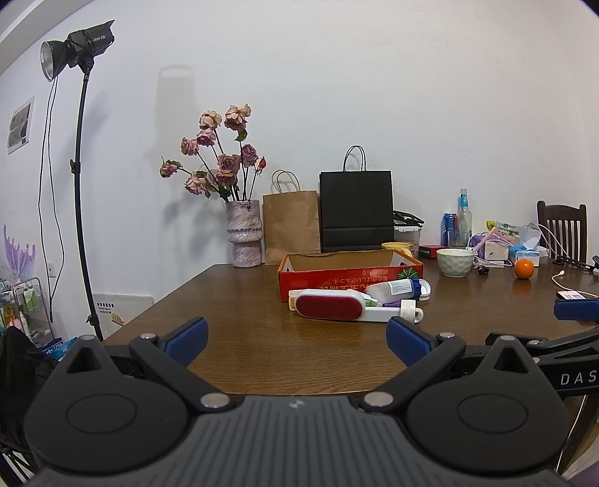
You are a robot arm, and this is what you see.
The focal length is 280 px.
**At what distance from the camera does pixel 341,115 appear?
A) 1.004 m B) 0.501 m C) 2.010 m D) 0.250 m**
A

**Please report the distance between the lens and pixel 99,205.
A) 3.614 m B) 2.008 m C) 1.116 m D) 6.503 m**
C

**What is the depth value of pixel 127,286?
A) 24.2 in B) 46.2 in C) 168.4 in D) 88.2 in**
B

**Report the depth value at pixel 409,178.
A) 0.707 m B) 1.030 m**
B

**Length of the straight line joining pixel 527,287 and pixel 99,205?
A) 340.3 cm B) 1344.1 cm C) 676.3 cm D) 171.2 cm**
D

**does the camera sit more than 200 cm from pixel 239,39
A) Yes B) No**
B

